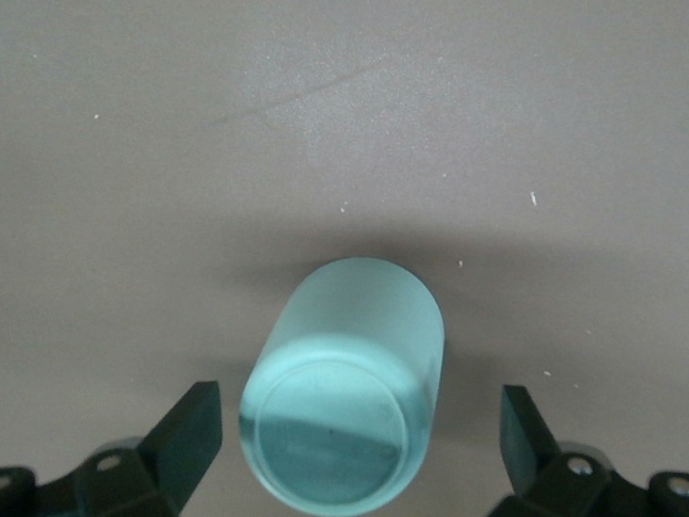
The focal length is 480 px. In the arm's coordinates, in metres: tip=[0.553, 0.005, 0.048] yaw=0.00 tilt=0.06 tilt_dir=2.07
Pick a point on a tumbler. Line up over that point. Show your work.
Tumbler: pixel (343, 388)
Where the gripper would land: (365, 396)
Gap right in the picture ≈ -0.003 m
Gap up in the picture ≈ 0.016 m
Picture right, in the arm's axes = (cos(yaw), sin(yaw)) = (cos(0.00), sin(0.00)) = (1.000, 0.000)
Picture up, in the arm's axes = (-sin(yaw), cos(yaw)) = (0.000, 1.000)
Move = gap right * picture right + gap up * picture up = -0.003 * (1.000, 0.000) + 0.016 * (0.000, 1.000) = (-0.003, 0.016) m
New position = tip + move = (0.553, 0.005) + (-0.003, 0.016) = (0.550, 0.021) m
Length of the move = sqrt((-0.003)^2 + 0.016^2) = 0.016 m
Lined up before the move (within 0.02 m)? 0.016 < 0.02, so yes
